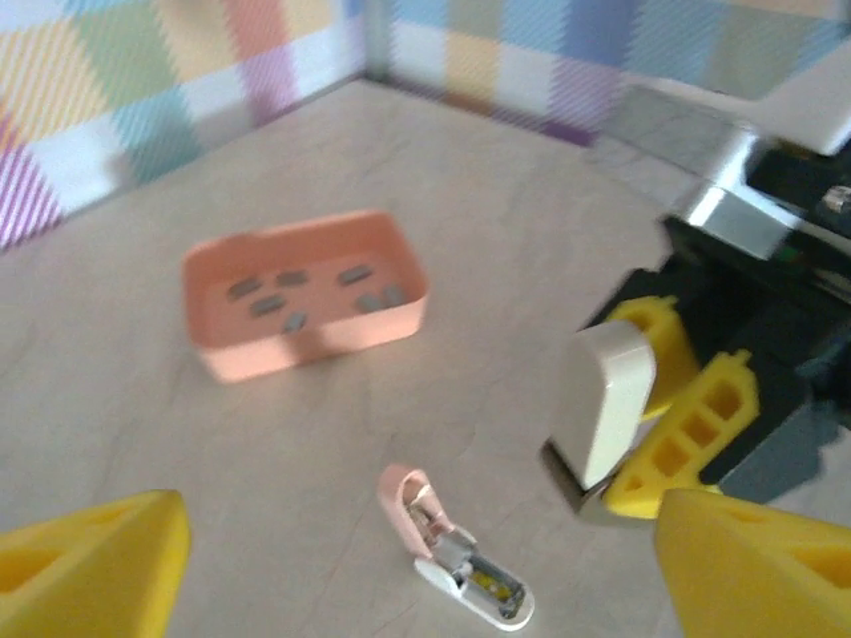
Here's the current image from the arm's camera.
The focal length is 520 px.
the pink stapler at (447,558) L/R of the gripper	right
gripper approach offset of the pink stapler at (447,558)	13 cm
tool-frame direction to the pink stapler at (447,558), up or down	down
